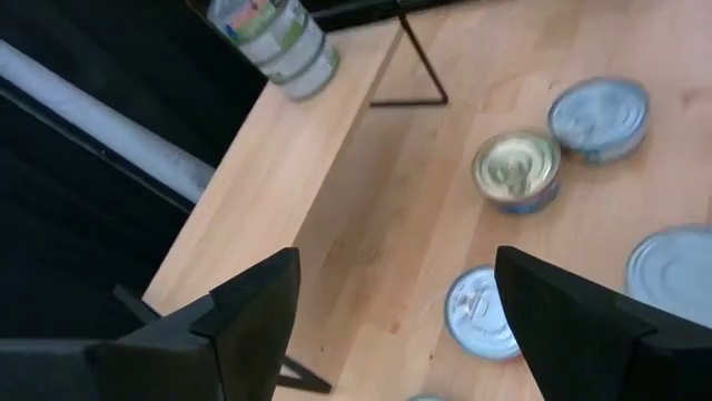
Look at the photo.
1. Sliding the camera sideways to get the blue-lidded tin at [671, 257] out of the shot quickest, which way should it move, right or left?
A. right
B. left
B
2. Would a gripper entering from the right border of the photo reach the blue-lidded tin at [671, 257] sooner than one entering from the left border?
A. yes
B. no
A
